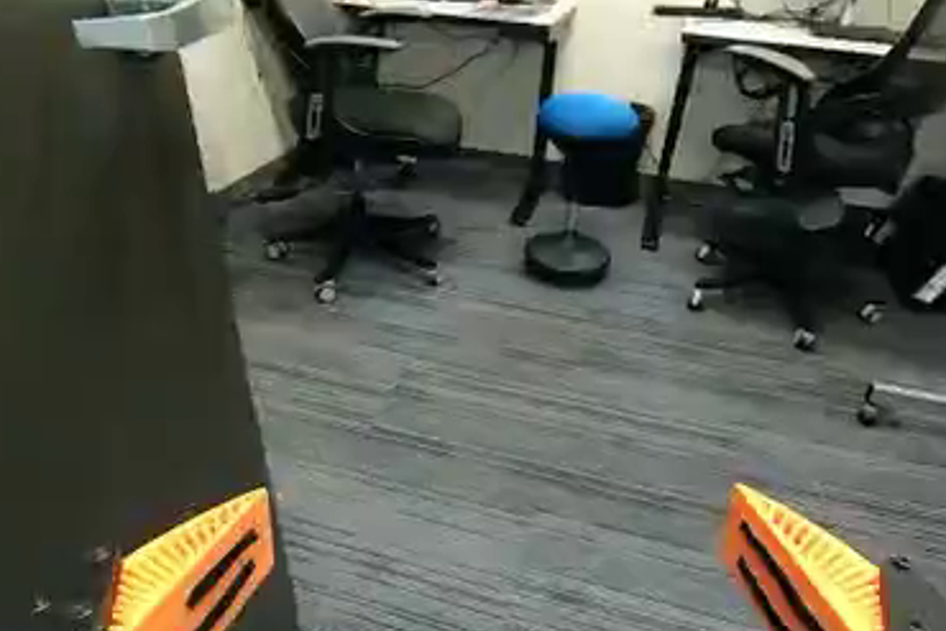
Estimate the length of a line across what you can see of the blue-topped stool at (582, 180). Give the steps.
Actual span ≈ 61.3 cm
Edges: (561, 285), (601, 95)
Span in the image = sqrt((601 - 561)^2 + (285 - 95)^2) = 194 px
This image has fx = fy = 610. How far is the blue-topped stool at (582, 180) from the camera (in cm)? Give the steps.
Distance from the camera = focal length * actual span / span in the image = 610 * 61.3 / 194 = 192.7 cm
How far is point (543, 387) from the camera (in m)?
1.70
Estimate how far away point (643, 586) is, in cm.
121.4
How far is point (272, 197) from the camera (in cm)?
252.9
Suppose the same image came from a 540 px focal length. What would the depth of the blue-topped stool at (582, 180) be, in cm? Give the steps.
Distance from the camera = focal length * actual span / span in the image = 540 * 61.3 / 194 = 170.6 cm
